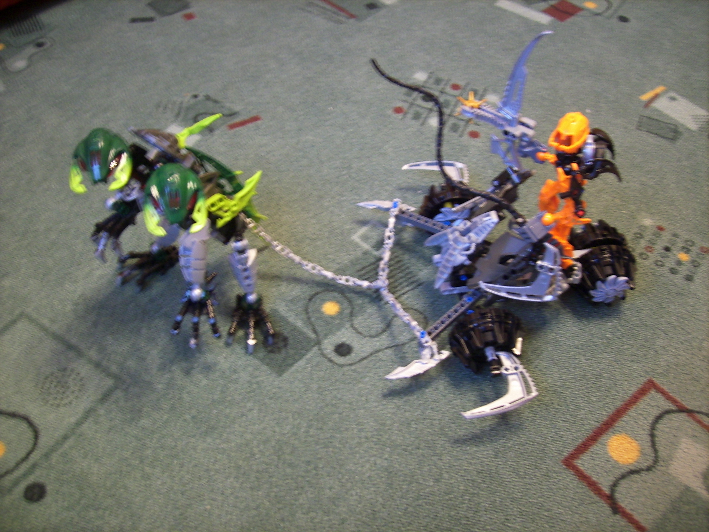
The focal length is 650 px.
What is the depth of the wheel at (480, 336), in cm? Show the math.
Opposite edges: (453, 353), (517, 316)
True span ≈ 5.9 cm
Apparent span = √((517 − 453)² + (353 − 316)²) = 74 px
Depth = focal length × true span ÷ apparent span = 650 × 5.9 ÷ 74 = 51.8 cm
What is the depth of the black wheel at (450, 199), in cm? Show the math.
Opposite edges: (419, 213), (465, 190)
True span ≈ 4.9 cm
Apparent span = √((465 − 419)² + (213 − 190)²) = 51 px
Depth = focal length × true span ÷ apparent span = 650 × 4.9 ÷ 51 = 62.5 cm
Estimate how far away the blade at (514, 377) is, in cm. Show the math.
Opposite edges: (513, 354), (465, 418)
True span ≈ 6.1 cm
Apparent span = √((513 − 465)² + (418 − 354)²) = 80 px
Depth = focal length × true span ÷ apparent span = 650 × 6.1 ÷ 80 = 49.6 cm
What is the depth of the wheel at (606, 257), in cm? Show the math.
Opposite edges: (602, 220), (602, 302)
True span ≈ 7.4 cm
Apparent span = 302 − 220 = 82 px
Depth = focal length × true span ÷ apparent span = 650 × 7.4 ÷ 82 = 58.7 cm
